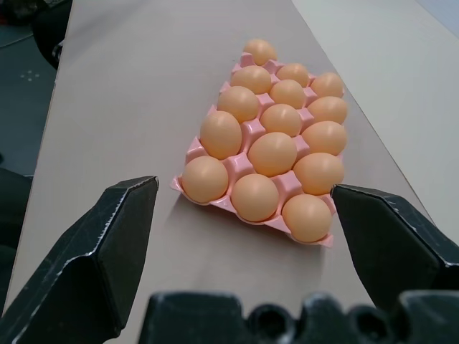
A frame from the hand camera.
Question: Edge to edge, how wide is the egg located at 255,193?
Options: 0.010 m | 0.019 m | 0.068 m | 0.036 m
Answer: 0.036 m

